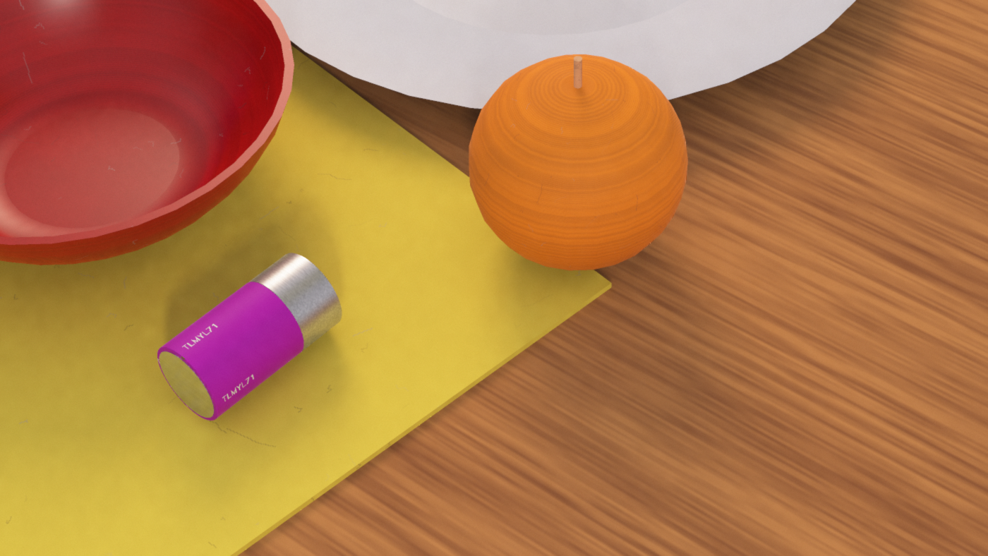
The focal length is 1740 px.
Figure out the length of the battery. Give it in centimetres.
5.5 centimeters

How wide is the battery, so I know how far to open the claw (centimetres)?
2.5 centimeters

From the camera, how far is the battery (centimetres)?
49.9 centimeters

